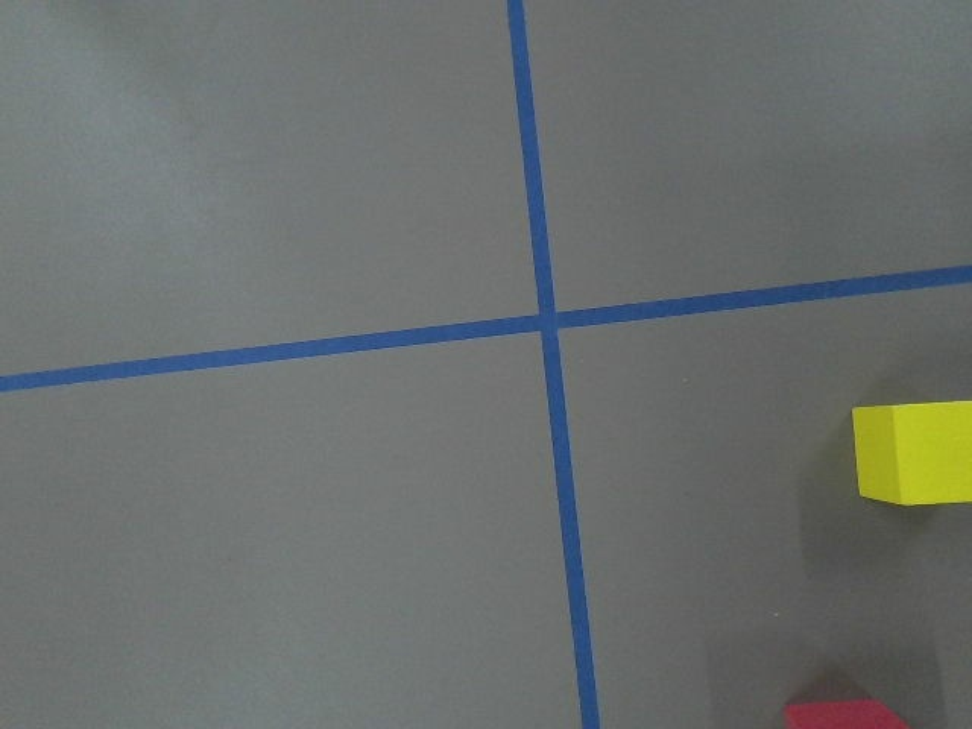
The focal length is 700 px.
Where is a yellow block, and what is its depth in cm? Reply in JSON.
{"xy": [913, 448], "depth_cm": 34.5}
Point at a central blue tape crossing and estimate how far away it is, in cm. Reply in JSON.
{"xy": [568, 558], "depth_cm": 40.8}
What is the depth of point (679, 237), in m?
0.413
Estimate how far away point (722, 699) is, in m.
0.395
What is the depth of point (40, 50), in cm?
46.5
